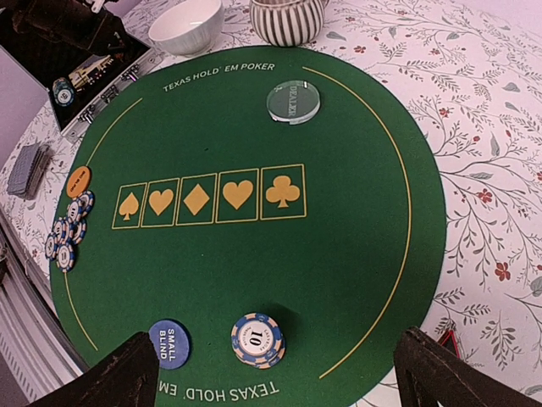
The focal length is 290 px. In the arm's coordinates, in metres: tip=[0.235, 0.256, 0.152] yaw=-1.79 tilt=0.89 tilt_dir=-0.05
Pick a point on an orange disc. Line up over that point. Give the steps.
Orange disc: at (78, 184)
Where the gripper would land: (310, 335)
Offset right in the picture ≈ -0.305 m
Offset up in the picture ≈ 0.178 m
Picture right, in the arm's axes = (cos(yaw), sin(yaw)) = (cos(-1.79), sin(-1.79)) = (-0.217, -0.976)
Picture up, in the arm's axes = (-sin(yaw), cos(yaw)) = (0.976, -0.217)
Move = offset right × picture right + offset up × picture up = -0.305 × (-0.217, -0.976) + 0.178 × (0.976, -0.217) = (0.240, 0.259) m
Target = tip + move = (0.235, 0.256) + (0.240, 0.259) = (0.475, 0.515) m
Length of the move = √(0.240² + 0.259²) = 0.353 m
Lined up to begin with (within 0.02 m)? 0.353 ≥ 0.02, so no
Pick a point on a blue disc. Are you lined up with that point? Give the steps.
Blue disc: at (170, 339)
Where the gripper would land: (310, 335)
Offset right in the picture ≈ -0.129 m
Offset up in the picture ≈ -0.007 m
Picture right, in the arm's axes = (cos(yaw), sin(yaw)) = (cos(-1.79), sin(-1.79)) = (-0.217, -0.976)
Picture up, in the arm's axes = (-sin(yaw), cos(yaw)) = (0.976, -0.217)
Move = offset right × picture right + offset up × picture up = -0.129 × (-0.217, -0.976) + (-0.007) × (0.976, -0.217) = (0.021, 0.127) m
Target = tip + move = (0.235, 0.256) + (0.021, 0.127) = (0.256, 0.383) m
Length of the move = √(0.021² + 0.127²) = 0.129 m
Lined up (within 0.02 m)? 0.129 ≥ 0.02, so no
